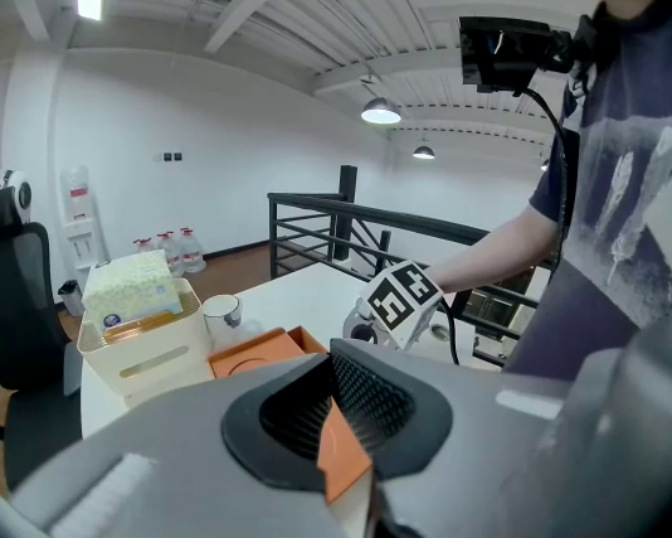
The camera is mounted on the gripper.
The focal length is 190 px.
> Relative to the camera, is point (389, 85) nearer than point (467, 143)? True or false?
True.
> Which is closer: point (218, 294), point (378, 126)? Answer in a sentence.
Comparing point (218, 294) and point (378, 126), the smaller distance from the camera belongs to point (218, 294).
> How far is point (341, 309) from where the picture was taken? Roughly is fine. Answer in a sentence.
The estimated depth of point (341, 309) from the camera is 0.5 m.
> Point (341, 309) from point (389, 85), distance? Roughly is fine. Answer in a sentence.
The actual distance between point (341, 309) and point (389, 85) is close to 4.0 m.
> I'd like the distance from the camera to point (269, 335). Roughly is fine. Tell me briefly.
The scene depth at point (269, 335) is 0.3 m.
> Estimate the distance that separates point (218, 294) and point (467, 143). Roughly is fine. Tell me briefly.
As the crow flies, point (218, 294) to point (467, 143) is 5.6 m.
